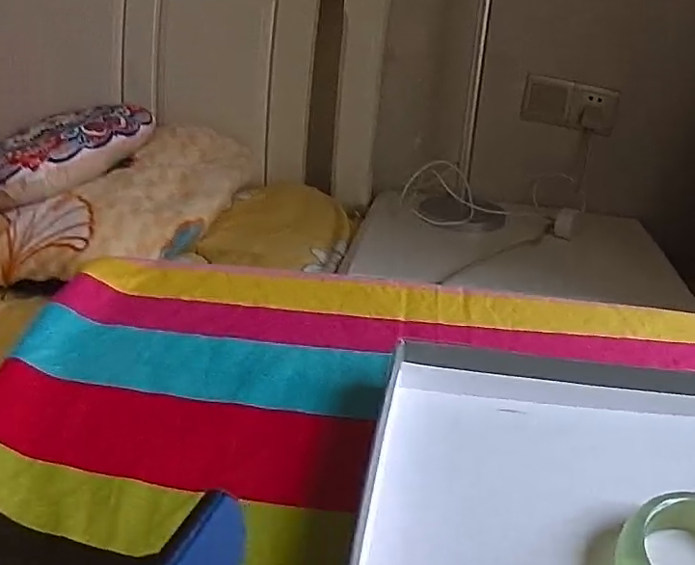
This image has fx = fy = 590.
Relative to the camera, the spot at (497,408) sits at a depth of 319 millimetres.
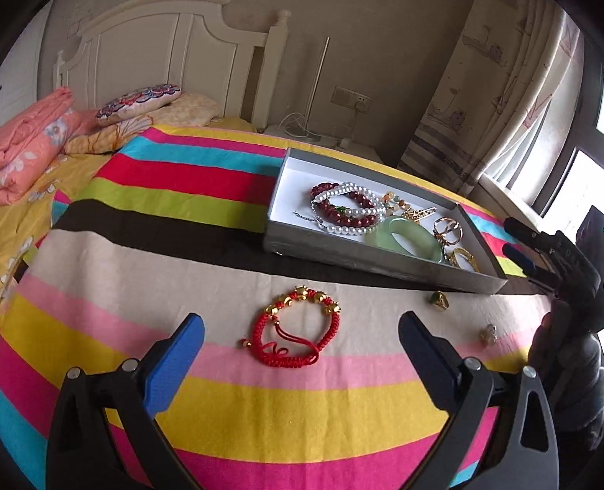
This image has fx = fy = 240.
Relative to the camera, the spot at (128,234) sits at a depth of 167 millimetres.
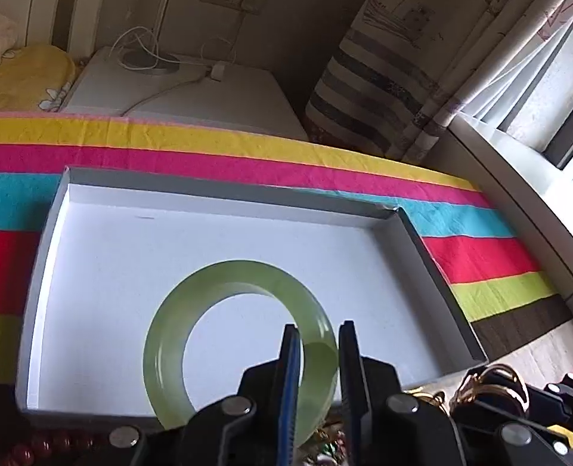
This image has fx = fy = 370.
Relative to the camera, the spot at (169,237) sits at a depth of 253 millimetres.
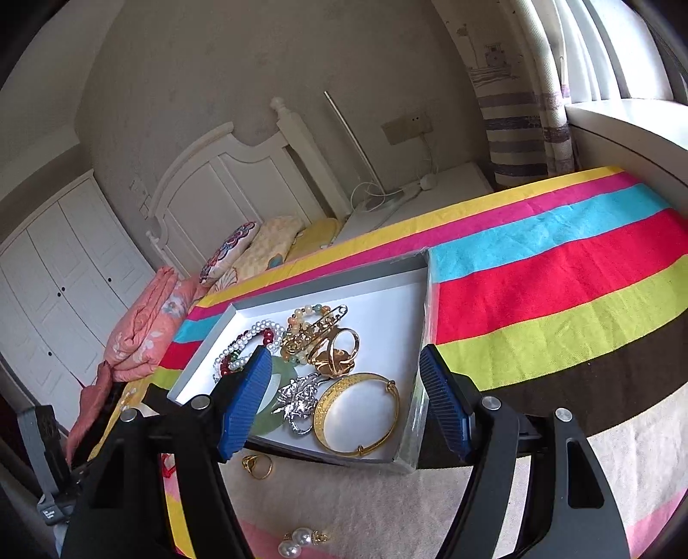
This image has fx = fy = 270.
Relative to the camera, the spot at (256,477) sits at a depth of 150 millimetres.
